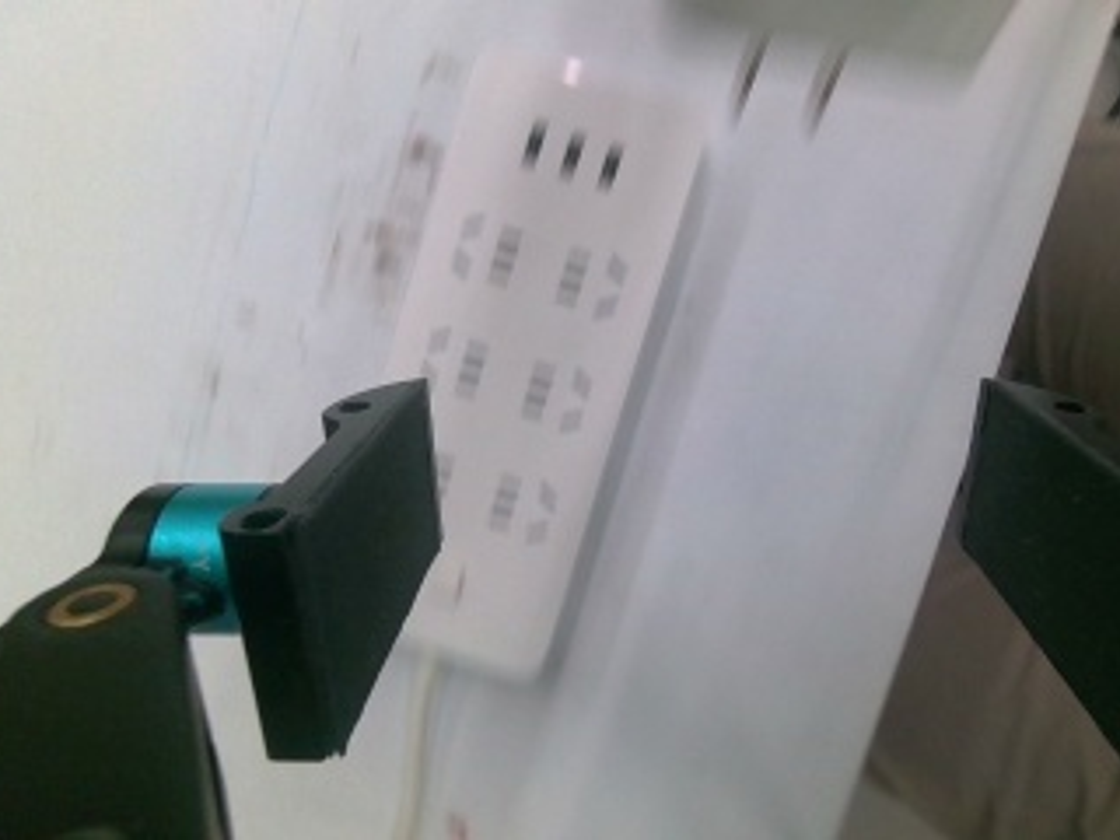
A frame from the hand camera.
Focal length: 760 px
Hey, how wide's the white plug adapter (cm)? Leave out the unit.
8.4

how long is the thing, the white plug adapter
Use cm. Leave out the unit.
20.7

